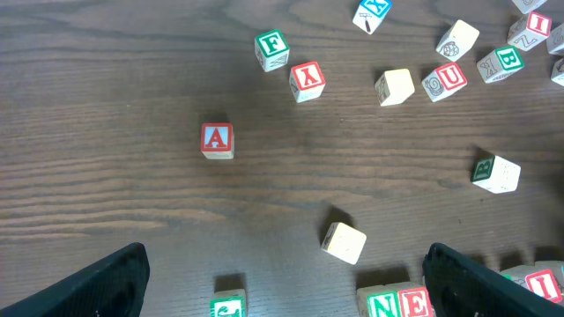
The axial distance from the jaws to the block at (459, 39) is 300 mm.
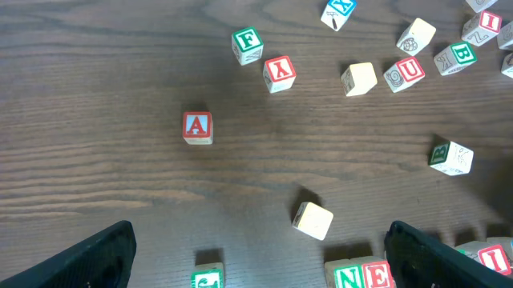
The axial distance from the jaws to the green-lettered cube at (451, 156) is 196 mm.
